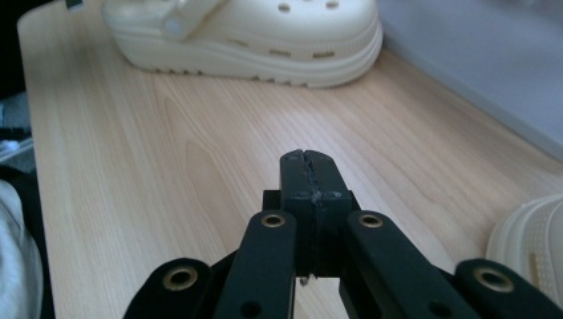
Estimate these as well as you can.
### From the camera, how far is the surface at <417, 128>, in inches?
9.0 in.

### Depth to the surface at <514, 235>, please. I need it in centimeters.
Around 15.7 cm.

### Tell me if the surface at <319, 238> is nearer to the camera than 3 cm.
No

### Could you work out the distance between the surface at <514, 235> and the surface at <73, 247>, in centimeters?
Around 28.6 cm, point to point.

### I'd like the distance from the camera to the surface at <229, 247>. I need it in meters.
The camera is 0.198 m from the surface at <229, 247>.

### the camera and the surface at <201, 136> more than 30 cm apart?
No

